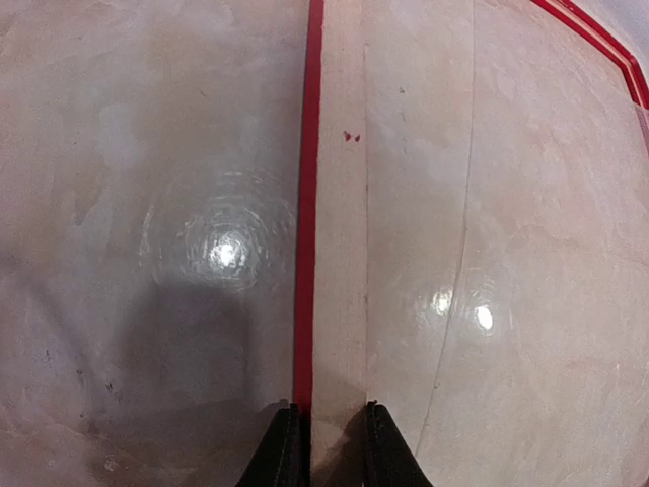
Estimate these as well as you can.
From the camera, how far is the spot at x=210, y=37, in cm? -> The spot at x=210, y=37 sits about 11.3 cm away.
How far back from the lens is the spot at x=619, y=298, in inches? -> Roughly 6.7 in.
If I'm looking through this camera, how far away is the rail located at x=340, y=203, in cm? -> The camera is 11.9 cm from the rail located at x=340, y=203.
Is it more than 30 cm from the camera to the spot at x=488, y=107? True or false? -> false
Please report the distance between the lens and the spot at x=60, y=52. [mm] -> Maybe 93 mm.
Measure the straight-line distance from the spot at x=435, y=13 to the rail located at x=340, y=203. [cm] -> Around 12.3 cm.
